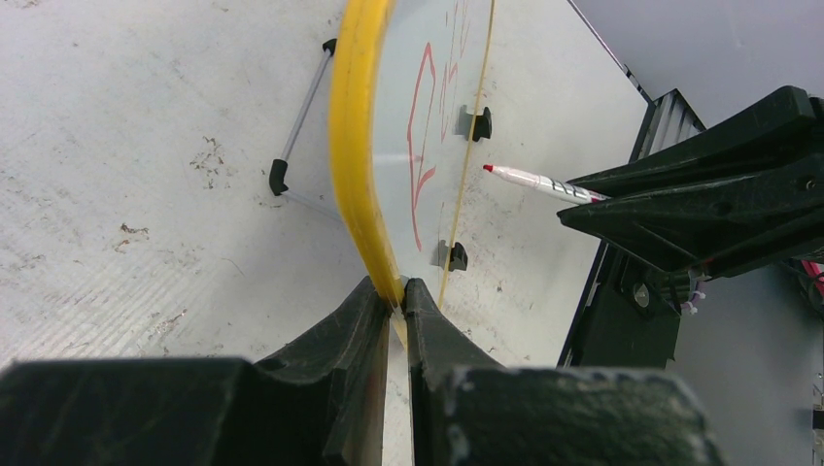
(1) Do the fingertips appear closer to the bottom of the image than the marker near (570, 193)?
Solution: Yes.
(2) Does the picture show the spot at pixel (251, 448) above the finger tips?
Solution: No.
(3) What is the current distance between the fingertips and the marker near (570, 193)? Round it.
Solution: 0.14 m.
